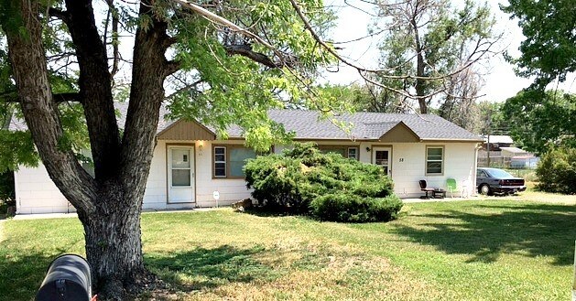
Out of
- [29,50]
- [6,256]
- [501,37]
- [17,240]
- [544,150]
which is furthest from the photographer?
[544,150]

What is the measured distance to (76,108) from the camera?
6.86 meters

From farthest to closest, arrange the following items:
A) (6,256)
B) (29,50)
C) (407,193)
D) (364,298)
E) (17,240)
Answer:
(407,193) > (17,240) > (6,256) > (364,298) > (29,50)

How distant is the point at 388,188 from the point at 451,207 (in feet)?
13.6

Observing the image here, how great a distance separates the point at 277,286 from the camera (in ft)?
19.5

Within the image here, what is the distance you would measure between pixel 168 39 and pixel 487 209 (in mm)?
13916

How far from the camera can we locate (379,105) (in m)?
35.1

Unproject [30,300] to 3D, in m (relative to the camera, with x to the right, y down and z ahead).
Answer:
(-3.32, 1.94, 5.37)

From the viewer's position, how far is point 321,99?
5.68 metres

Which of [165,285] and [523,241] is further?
[523,241]

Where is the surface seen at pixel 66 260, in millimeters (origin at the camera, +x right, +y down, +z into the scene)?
(-1699, 842, 3186)

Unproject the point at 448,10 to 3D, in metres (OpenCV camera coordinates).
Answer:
(1.93, -1.69, 5.02)

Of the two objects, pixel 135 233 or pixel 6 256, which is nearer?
pixel 135 233

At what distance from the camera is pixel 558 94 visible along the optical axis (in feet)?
45.5

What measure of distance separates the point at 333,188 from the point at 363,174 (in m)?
1.28

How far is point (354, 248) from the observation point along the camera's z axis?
848cm

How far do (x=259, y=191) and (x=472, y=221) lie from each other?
22.1 ft

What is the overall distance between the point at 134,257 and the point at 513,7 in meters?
13.4

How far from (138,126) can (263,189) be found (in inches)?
336

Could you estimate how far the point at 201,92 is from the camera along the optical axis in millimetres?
6516

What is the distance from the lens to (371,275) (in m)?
6.39

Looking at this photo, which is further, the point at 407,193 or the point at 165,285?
the point at 407,193

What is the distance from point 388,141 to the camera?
1761 centimetres
